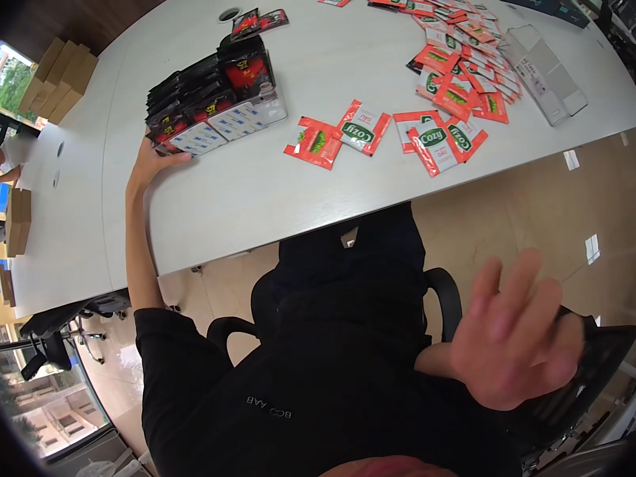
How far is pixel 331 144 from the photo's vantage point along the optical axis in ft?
1.072

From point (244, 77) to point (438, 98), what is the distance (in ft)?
0.980

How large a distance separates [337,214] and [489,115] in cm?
31.2

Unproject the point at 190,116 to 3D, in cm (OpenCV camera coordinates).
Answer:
(-17.4, -16.0, 26.6)

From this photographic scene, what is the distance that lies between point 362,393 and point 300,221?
0.352m

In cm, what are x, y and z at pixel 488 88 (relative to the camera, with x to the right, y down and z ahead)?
(29.6, -25.7, 28.6)

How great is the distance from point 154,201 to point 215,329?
1.129ft

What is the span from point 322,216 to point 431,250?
856 mm

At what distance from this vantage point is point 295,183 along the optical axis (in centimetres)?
33.6

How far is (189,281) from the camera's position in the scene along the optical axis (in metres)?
1.086

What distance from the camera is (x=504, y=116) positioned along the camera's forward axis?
0.951 feet

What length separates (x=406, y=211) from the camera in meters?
0.586

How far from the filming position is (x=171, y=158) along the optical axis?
0.326 meters

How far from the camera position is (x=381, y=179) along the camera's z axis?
0.323 metres

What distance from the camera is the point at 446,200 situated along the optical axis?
0.959 metres

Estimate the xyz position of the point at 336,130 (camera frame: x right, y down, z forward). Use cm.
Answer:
(2.6, -15.5, 32.6)

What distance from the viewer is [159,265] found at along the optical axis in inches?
14.10
